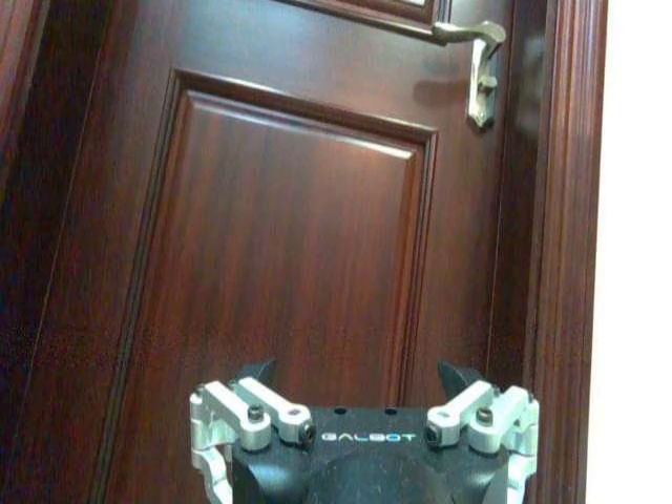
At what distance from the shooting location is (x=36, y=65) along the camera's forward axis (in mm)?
430

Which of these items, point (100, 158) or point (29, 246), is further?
point (100, 158)

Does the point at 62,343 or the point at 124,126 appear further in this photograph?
the point at 124,126

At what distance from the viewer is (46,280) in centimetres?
47.9

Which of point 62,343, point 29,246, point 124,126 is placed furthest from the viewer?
point 124,126

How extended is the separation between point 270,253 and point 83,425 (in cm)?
32.0

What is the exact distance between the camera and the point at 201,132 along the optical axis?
21.16 inches

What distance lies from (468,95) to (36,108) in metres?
0.64

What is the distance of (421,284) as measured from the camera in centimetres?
53.7

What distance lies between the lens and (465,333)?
53.1 centimetres

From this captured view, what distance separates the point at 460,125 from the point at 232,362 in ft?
1.53

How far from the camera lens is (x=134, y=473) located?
0.48 metres

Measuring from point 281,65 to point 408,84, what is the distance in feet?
0.71

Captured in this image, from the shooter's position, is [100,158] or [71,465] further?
[100,158]

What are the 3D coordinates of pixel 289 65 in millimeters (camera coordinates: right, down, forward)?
(-89, -238, 561)

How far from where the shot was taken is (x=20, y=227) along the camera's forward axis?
43.3 centimetres

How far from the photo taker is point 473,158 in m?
0.56

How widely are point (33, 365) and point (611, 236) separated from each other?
0.82 meters

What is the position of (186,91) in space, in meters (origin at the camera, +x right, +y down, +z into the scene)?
(-0.254, -0.199, 0.543)

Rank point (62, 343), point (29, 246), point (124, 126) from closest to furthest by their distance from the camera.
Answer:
point (29, 246), point (62, 343), point (124, 126)

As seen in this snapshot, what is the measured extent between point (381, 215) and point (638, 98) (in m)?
0.39

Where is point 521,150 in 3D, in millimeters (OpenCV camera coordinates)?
(272, -120, 514)

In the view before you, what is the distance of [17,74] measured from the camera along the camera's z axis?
1.360ft
